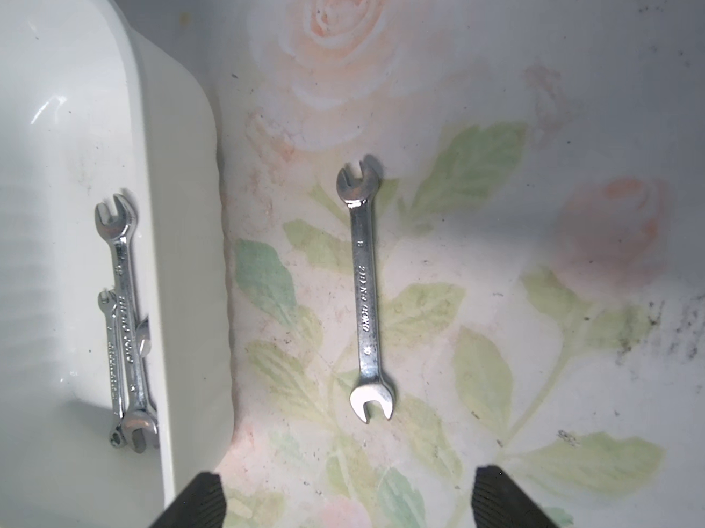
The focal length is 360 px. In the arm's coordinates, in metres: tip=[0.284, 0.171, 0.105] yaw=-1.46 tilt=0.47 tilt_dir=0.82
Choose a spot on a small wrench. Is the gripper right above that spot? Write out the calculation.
Small wrench: at (357, 190)
Going straight down, the gripper lands at: (395, 358)
Offset right in the picture ≈ -0.019 m
Offset up in the picture ≈ 0.079 m
Picture right, in the arm's axes = (cos(yaw), sin(yaw)) = (cos(-1.46), sin(-1.46)) = (0.111, -0.994)
Picture up, in the arm's axes = (-sin(yaw), cos(yaw)) = (0.994, 0.111)
Move = offset right · picture right + offset up · picture up = -0.019 · (0.111, -0.994) + 0.079 · (0.994, 0.111) = (0.076, 0.028) m
New position = tip + move = (0.284, 0.171) + (0.076, 0.028) = (0.360, 0.199) m
Length of the move = √(0.076² + 0.028²) = 0.081 m
Lined up (within 0.02 m)? 0.081 ≥ 0.02, so no
